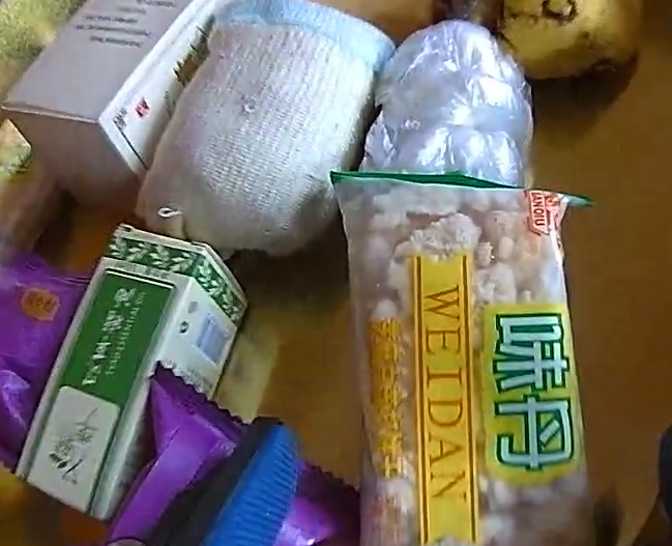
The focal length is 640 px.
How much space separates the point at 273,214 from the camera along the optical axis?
156mm

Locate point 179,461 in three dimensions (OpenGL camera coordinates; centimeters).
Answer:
(-3.2, -3.7, -12.1)

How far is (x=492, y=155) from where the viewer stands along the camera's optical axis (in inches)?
5.81

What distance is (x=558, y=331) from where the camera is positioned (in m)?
0.12

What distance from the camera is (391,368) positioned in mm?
125

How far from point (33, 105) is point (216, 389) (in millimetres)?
99

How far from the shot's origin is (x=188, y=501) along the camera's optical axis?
93mm

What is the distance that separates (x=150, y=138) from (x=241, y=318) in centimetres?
5.8

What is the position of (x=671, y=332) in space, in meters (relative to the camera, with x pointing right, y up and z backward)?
(0.086, -0.016, -0.148)

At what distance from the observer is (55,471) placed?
133 mm

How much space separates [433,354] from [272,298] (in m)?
0.07

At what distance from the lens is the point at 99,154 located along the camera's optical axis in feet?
0.57

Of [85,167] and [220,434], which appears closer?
[220,434]

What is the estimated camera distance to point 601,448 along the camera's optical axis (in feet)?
0.47

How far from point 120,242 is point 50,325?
0.100ft

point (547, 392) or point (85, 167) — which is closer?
point (547, 392)

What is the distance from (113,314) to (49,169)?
0.265 feet

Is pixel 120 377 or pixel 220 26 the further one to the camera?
pixel 220 26

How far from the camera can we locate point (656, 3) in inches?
7.75

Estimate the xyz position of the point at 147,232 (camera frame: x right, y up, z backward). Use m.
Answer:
(-0.049, 0.010, -0.160)

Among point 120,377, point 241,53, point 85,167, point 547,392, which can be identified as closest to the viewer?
point 547,392

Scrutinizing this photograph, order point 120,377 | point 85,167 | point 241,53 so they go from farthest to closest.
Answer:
1. point 85,167
2. point 241,53
3. point 120,377

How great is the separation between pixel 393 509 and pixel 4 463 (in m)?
0.11
